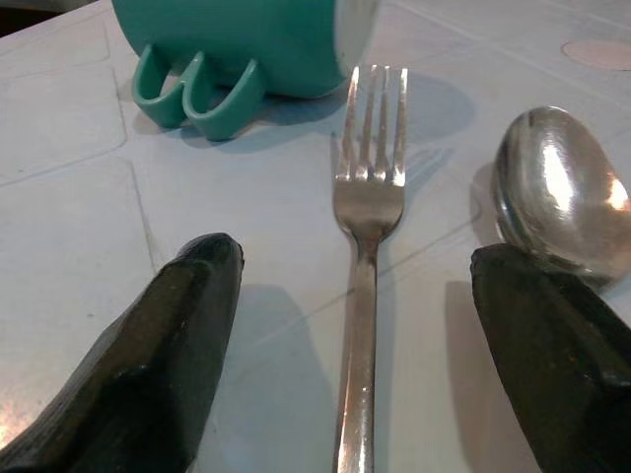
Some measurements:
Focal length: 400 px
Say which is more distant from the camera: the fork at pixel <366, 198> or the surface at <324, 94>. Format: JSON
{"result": "surface at <324, 94>"}
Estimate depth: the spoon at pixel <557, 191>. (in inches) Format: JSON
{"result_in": 4.5}
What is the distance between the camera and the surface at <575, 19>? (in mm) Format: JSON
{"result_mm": 279}
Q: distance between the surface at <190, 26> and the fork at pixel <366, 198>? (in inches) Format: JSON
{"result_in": 3.8}
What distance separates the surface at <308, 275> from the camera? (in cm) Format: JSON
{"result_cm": 11.6}
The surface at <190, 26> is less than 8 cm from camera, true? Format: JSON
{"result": false}
